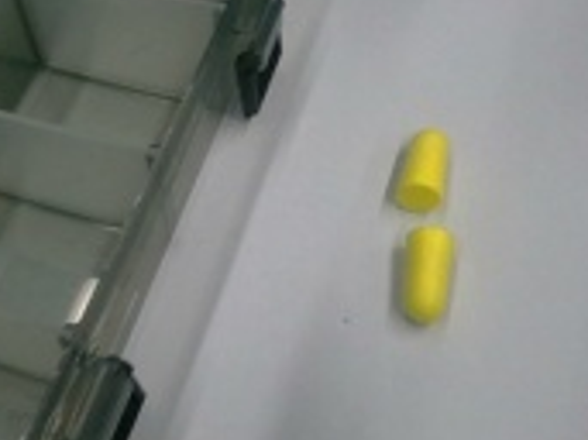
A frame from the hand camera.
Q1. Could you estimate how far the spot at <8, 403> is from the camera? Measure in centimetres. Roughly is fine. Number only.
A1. 18

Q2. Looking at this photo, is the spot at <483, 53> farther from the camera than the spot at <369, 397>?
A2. Yes

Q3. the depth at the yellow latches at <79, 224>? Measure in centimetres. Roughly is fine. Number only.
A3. Yellow latches not visible

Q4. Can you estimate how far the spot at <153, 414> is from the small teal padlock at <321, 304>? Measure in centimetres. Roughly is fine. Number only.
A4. No small teal padlock visible

